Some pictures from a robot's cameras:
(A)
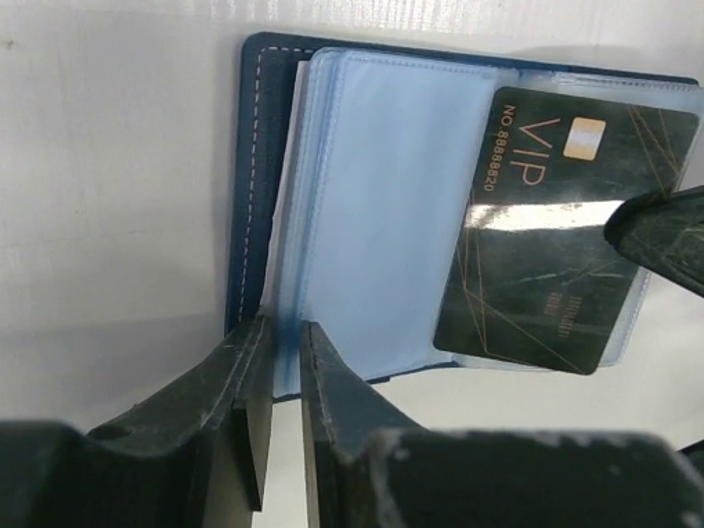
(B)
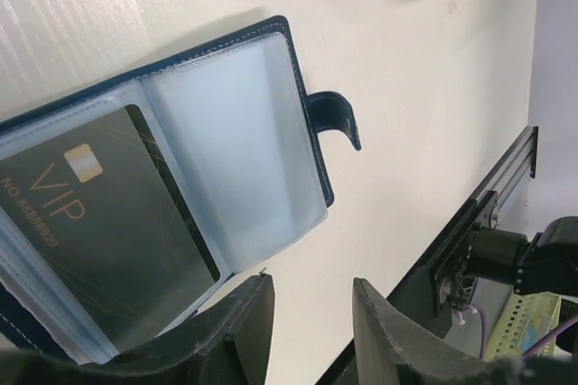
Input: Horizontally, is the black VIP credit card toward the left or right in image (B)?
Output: Left
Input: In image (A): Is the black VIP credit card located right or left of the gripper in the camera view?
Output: Right
